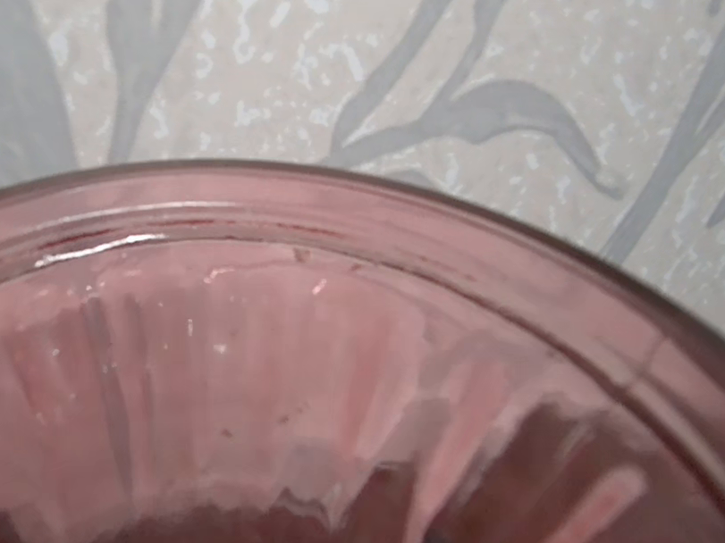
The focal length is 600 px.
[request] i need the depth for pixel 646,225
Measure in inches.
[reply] 14.7 in
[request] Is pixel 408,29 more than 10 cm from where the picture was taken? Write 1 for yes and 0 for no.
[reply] 1
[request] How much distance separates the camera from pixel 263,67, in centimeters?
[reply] 23.8 cm
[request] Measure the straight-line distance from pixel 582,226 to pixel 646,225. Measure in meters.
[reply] 0.042 m
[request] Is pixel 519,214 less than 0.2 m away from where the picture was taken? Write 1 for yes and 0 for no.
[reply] 0
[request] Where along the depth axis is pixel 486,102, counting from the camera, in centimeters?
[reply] 29.3 cm
